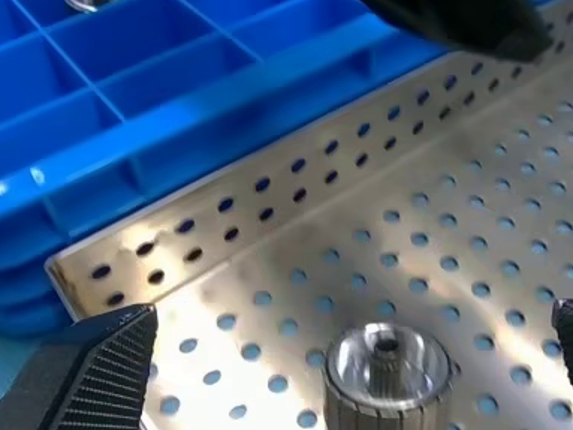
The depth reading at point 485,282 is 22.0 cm.
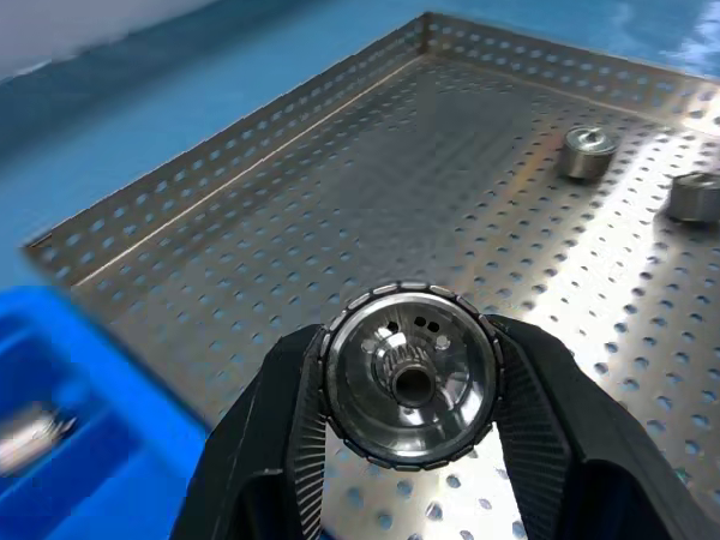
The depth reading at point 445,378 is 9.1 cm.
